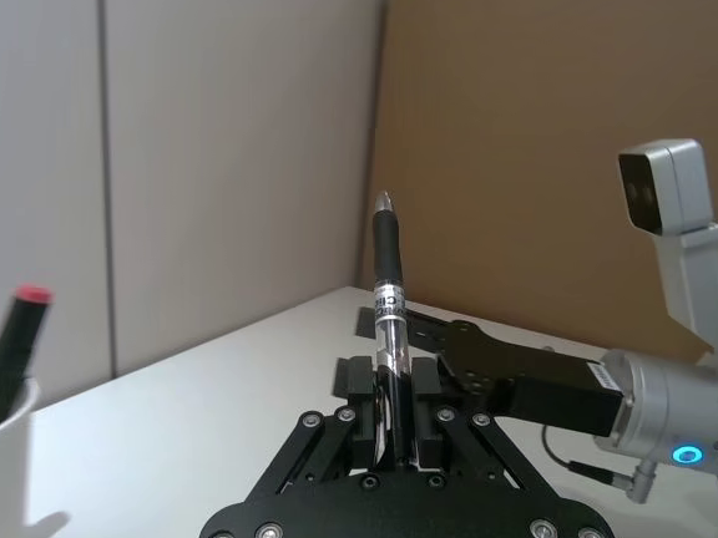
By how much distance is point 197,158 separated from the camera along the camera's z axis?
0.51 m

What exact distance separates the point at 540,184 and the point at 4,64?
1.997ft

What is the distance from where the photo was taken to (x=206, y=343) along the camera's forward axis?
0.58 meters

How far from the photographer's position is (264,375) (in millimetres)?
506

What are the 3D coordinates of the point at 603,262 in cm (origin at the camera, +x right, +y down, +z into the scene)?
(34.0, -0.9, 66.9)

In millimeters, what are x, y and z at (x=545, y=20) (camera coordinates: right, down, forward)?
(247, -329, 637)

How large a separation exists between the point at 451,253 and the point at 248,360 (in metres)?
0.38

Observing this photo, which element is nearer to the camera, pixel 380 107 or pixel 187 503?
pixel 187 503

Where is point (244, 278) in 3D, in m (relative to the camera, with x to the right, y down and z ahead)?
(-0.142, 0.012, 0.617)

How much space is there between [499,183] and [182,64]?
45.3 cm

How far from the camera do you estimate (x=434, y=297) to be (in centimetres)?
80.4

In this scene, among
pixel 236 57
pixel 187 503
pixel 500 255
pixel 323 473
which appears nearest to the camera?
pixel 323 473

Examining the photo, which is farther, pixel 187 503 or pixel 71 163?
pixel 71 163

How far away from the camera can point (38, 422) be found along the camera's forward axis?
0.39 meters

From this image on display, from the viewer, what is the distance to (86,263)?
426 millimetres

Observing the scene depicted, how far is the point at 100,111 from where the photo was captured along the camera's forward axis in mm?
406

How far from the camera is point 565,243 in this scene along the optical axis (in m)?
0.69

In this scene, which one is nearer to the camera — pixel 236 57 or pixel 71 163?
pixel 71 163

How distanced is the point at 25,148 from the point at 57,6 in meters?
0.11

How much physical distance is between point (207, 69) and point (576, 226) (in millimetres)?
510

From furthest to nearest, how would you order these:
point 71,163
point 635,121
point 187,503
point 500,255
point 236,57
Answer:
point 500,255
point 635,121
point 236,57
point 71,163
point 187,503

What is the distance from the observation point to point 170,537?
0.29 m

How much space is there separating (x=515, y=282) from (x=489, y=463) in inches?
25.06
